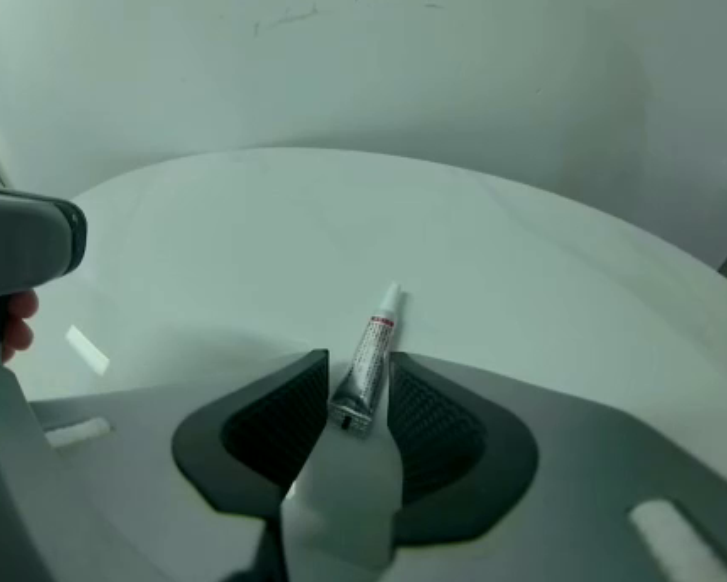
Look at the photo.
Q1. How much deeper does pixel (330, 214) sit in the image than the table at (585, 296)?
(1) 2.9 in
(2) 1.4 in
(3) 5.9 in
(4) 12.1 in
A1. (1) 2.9 in

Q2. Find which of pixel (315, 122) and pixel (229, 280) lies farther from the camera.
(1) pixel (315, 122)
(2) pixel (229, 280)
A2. (1) pixel (315, 122)

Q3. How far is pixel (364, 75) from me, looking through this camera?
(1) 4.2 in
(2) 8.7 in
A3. (2) 8.7 in

